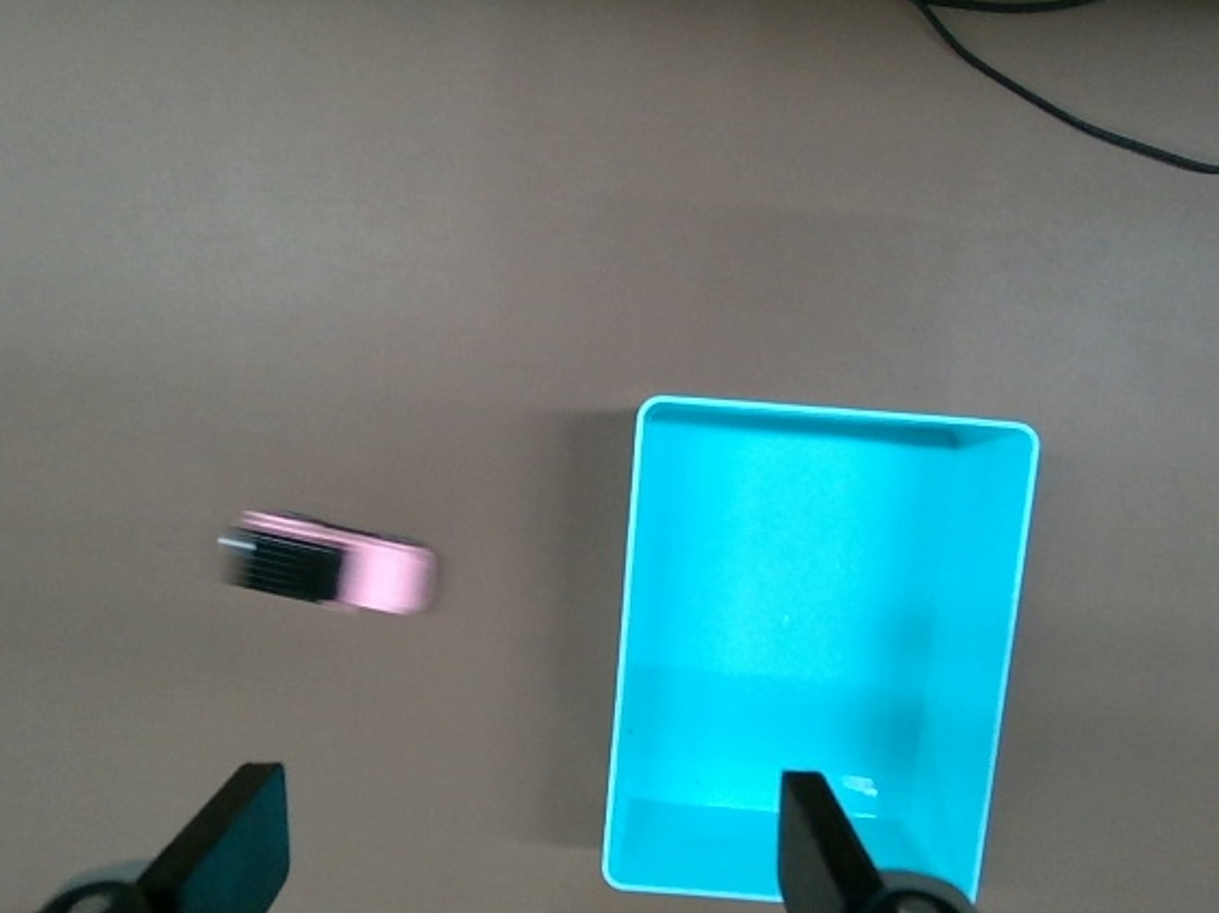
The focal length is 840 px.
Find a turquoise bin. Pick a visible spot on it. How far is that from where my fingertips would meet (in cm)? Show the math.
Where the fingertips would meet: at (540, 785), depth ~ 16.4 cm
Turquoise bin: at (824, 561), depth ~ 60.9 cm
Ahead = object depth - fingertip depth = 60.9 - 16.4 = 44.5 cm
Right of the fingertips ~ 17.6 cm
Down from the fingertips ~ 0.0 cm
Distance = sqrt(ahead**2 + right**2 + down**2) = sqrt(44.5**2 + 17.6**2 + 0.0**2) = 47.9 cm
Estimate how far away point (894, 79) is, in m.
0.566
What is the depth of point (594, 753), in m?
0.635
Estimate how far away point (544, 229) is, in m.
0.588
